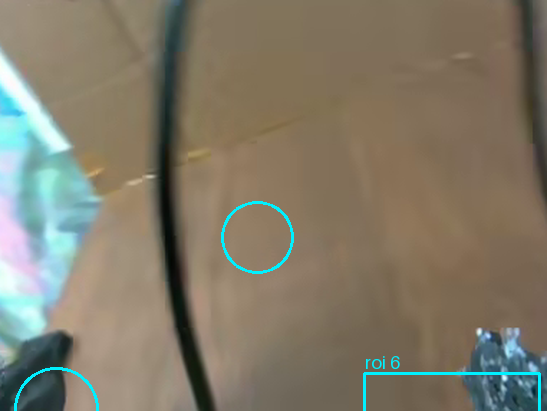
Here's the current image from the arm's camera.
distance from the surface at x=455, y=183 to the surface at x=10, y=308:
99.9 centimeters.
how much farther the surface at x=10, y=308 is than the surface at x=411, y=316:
63.7 centimeters.
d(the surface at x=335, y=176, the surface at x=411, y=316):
25.4 centimeters.
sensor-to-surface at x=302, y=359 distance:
41.3 centimeters.
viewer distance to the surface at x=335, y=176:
61.8 centimeters.
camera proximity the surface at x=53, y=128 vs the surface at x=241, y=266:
The surface at x=241, y=266.
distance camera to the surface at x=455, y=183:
51.8 centimeters.
